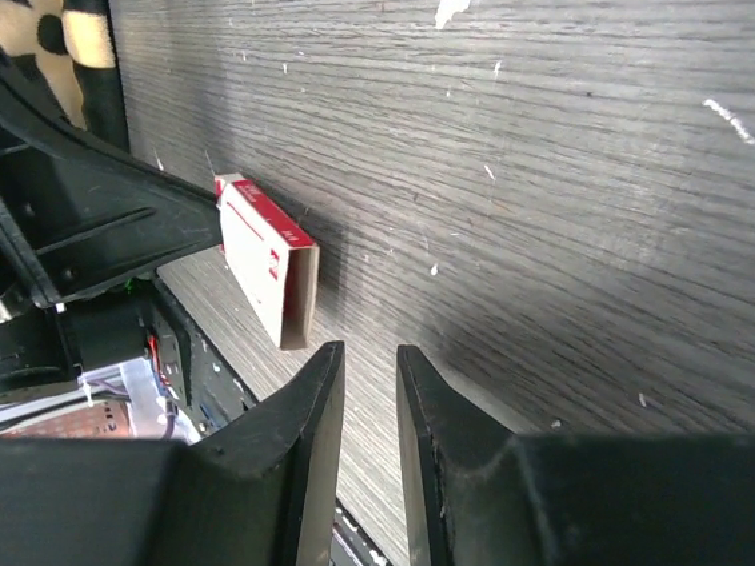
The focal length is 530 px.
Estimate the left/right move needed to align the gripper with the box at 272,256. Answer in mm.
32 left
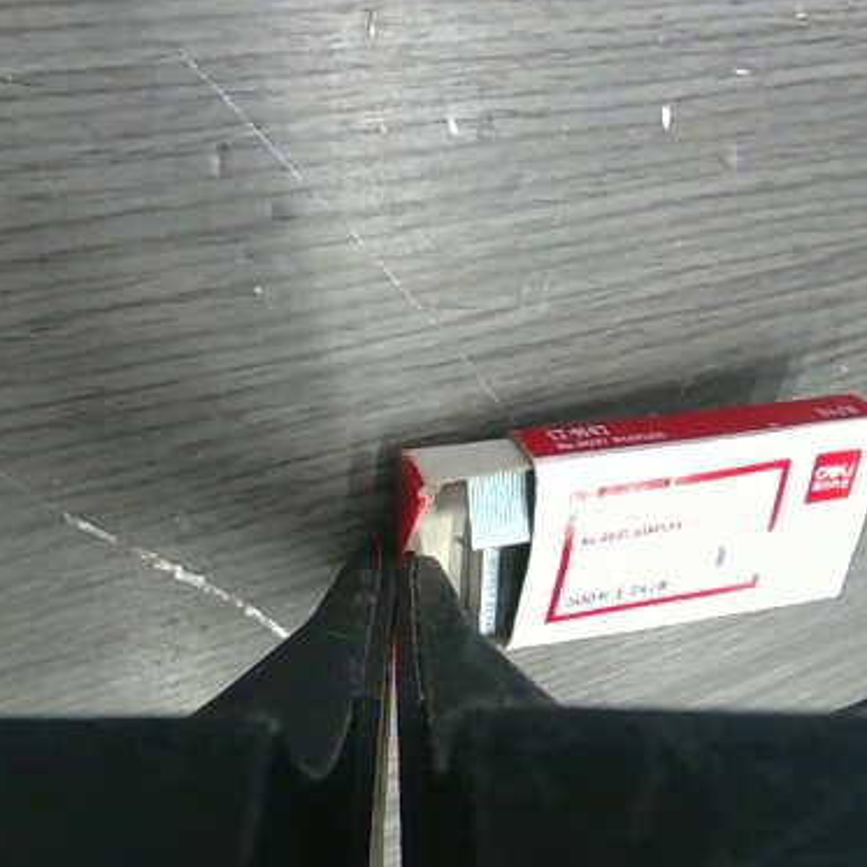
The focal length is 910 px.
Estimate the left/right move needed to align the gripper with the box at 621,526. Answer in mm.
38 right
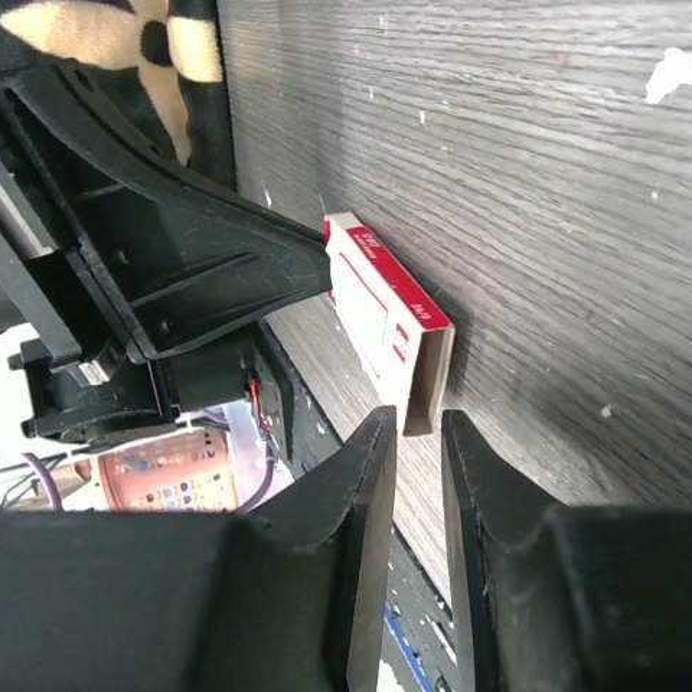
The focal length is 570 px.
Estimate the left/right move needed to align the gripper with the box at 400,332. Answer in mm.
5 left
